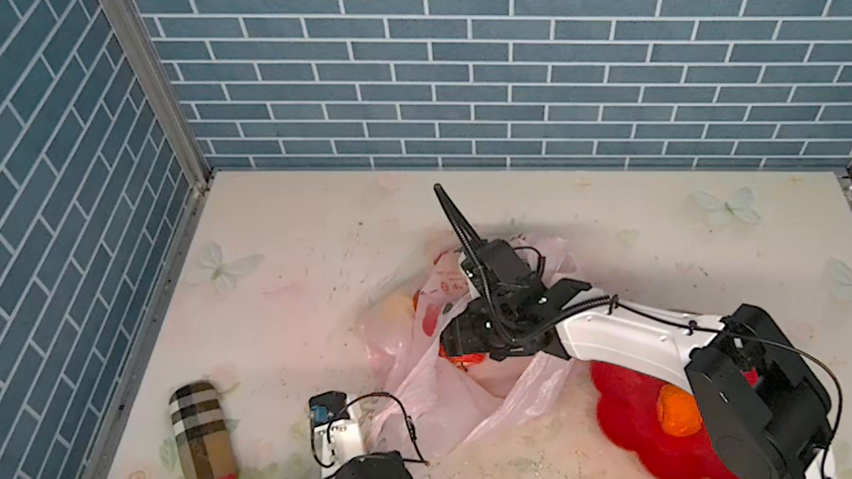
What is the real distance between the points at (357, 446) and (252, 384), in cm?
34.4
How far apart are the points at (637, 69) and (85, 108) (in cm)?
79.9
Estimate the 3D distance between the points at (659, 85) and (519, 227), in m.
0.324
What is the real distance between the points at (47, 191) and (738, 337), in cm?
82.1
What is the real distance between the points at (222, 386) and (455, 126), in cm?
55.5
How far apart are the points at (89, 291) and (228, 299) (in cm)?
18.6
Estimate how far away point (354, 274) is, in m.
1.093
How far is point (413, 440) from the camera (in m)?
0.705
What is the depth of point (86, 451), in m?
0.945
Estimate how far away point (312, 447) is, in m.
0.660
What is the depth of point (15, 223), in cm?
79.9
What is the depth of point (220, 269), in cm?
110.1
